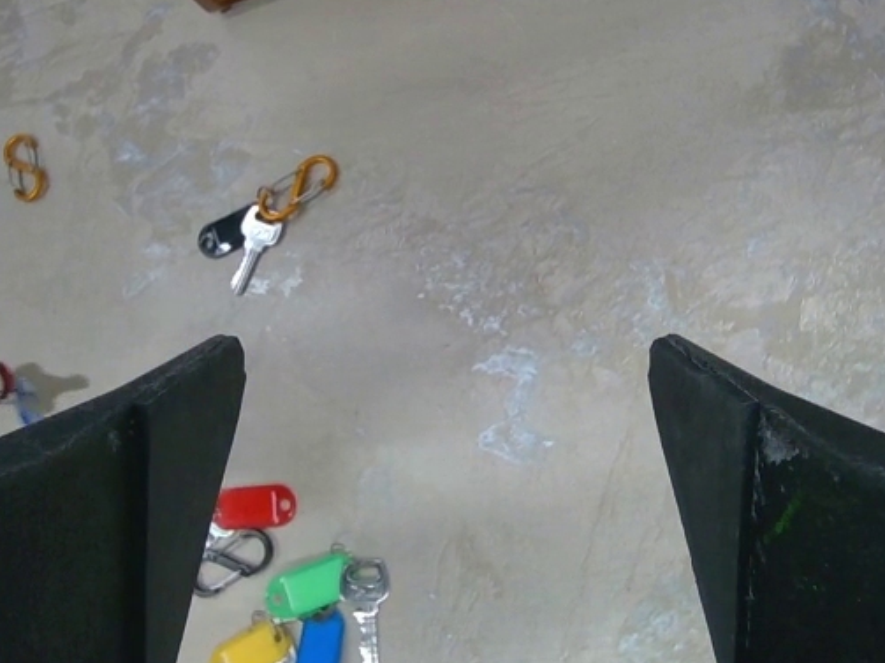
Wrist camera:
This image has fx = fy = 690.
Prompt: To drag the orange carabiner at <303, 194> away from the centre of the photo, which way should it be pulled, right or left?
Response: Left

Prompt: If the camera image were accidentally flipped horizontally twice, which side of the gripper would the green key at <303, 590> be on, right or left?
Response: Left

